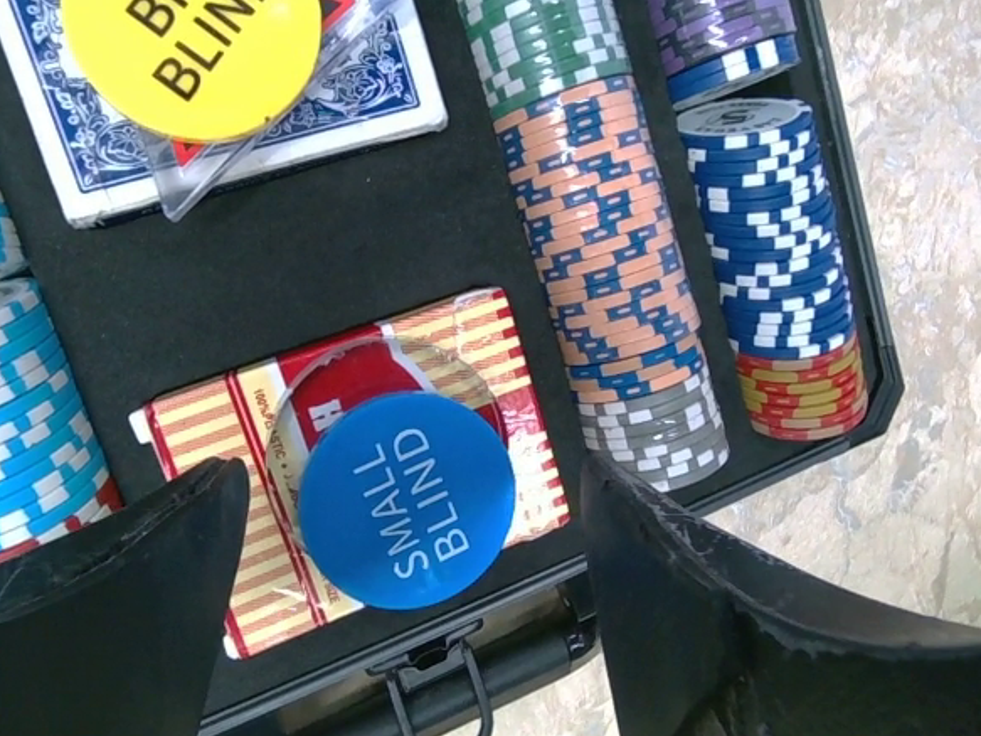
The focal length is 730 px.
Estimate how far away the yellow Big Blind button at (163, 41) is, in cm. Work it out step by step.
Real size ≈ 4.8 cm
Endpoints: (68, 41), (318, 41)
Size in pixels = 318 - 68 = 250 px
Distance = focal length * real size / size in pixels = 730 * 4.8 / 250 = 14.0 cm
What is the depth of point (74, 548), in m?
0.093
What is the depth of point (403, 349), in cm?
17.1
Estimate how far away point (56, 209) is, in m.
0.160
